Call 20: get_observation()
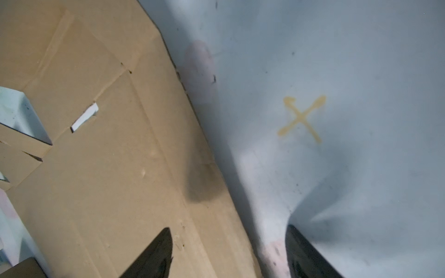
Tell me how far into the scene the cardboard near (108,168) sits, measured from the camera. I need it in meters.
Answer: 0.149
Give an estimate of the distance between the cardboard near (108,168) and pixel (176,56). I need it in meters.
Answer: 0.120
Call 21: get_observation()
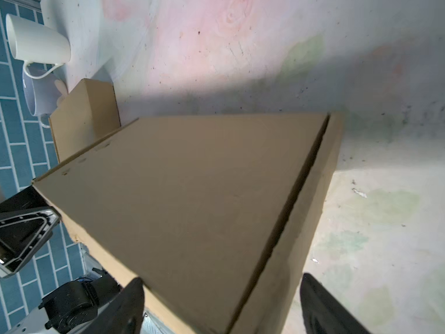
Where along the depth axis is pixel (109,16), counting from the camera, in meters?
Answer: 0.371
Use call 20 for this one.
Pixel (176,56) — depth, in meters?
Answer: 0.097
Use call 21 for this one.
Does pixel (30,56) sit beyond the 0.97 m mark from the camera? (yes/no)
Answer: No
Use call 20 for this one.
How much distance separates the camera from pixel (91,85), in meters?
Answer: 0.129
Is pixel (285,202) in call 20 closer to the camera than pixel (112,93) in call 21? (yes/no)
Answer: Yes
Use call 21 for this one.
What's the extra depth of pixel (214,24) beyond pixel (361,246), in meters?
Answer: 0.061
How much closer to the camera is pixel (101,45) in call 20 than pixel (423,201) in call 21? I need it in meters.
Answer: 0.035
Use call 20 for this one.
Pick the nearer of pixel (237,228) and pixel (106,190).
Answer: pixel (237,228)
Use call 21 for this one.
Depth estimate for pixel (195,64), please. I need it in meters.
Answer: 0.263
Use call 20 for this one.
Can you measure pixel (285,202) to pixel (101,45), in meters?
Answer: 0.162
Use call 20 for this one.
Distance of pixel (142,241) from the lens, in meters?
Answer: 0.157
